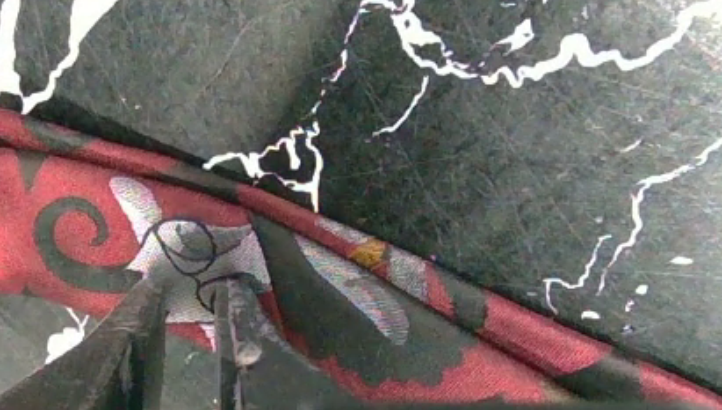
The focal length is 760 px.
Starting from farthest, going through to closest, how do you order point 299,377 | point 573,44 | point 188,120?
1. point 188,120
2. point 573,44
3. point 299,377

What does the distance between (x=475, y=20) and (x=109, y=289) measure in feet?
0.275

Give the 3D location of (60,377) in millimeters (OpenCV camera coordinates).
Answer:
(-37, 21, 89)

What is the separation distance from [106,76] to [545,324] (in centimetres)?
9.1

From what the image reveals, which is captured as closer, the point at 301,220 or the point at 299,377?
the point at 299,377

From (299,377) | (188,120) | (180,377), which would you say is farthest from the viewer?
(180,377)

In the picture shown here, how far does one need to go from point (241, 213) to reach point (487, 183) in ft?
0.143

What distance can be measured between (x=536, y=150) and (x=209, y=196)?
0.057 metres

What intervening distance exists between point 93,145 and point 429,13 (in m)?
0.066

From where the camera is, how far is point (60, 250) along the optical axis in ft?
0.458

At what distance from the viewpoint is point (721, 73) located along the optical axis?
11.5 centimetres

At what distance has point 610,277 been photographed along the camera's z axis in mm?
132

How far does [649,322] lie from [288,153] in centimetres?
6.6

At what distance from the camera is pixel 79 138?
0.139m

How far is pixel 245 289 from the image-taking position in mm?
136

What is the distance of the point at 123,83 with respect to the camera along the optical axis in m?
0.140

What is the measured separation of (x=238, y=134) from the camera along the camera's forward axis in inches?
5.45

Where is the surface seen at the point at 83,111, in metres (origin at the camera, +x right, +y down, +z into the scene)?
(-0.055, -0.019, 0.145)

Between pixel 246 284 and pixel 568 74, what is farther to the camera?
pixel 246 284

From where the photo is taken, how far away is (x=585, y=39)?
117mm

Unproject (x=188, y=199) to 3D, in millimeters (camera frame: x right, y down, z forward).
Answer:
(-32, -1, 138)

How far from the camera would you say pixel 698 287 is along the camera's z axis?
12.9 cm

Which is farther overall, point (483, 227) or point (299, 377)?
point (483, 227)
